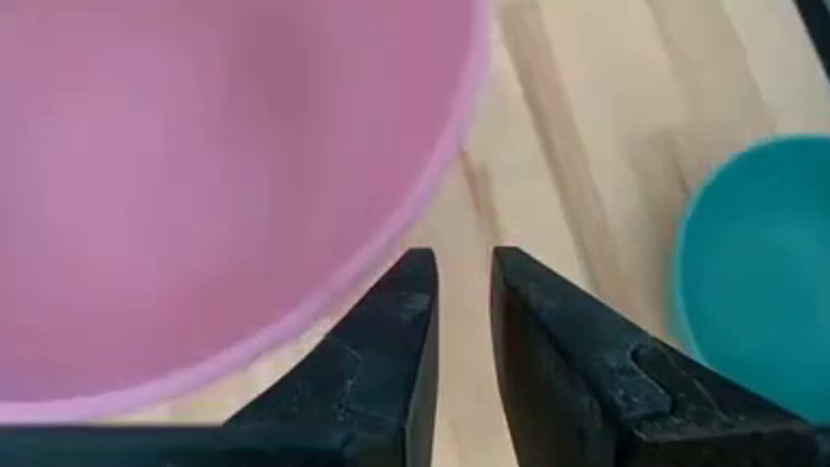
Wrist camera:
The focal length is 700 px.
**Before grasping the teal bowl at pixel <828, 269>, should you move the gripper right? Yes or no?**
yes

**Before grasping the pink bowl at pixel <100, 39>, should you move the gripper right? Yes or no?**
no

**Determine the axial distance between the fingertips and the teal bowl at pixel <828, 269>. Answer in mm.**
~238 millimeters

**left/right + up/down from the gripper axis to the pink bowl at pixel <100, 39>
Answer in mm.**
left by 86 millimeters and up by 26 millimeters

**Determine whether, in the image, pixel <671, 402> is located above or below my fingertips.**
below

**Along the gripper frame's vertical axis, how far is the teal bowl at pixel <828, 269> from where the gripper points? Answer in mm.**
down by 125 millimeters

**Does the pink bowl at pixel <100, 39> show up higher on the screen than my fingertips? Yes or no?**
yes

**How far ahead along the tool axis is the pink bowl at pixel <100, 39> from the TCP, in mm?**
~77 millimeters

